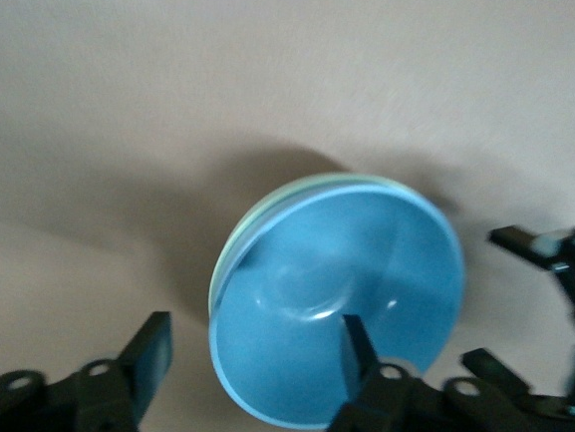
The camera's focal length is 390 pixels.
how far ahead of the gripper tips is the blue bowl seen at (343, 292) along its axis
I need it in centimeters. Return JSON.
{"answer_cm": 7.7}

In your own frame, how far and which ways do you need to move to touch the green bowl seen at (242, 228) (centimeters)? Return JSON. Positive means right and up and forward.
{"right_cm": -0.6, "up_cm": 4.7, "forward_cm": 1.1}

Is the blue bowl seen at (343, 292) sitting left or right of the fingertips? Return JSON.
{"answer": "right"}

